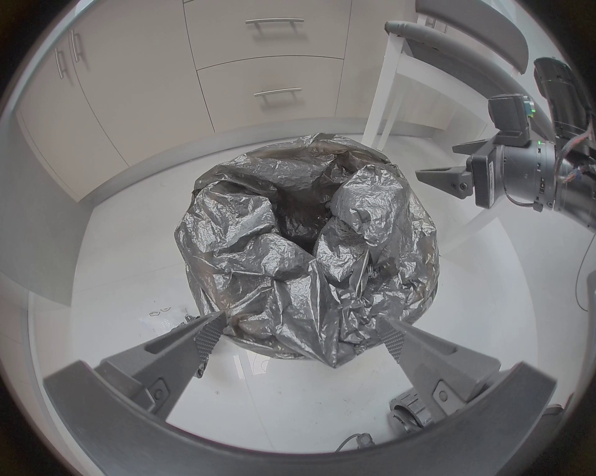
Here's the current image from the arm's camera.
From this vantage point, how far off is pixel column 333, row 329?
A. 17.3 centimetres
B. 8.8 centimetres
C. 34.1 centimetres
B

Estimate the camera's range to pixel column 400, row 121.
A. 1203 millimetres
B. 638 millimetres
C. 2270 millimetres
B

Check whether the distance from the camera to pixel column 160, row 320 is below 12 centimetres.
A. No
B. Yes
A

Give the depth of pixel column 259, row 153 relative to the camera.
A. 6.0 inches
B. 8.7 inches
A

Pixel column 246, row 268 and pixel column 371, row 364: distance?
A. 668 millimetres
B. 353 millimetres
B

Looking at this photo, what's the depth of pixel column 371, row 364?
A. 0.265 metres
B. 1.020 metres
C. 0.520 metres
A

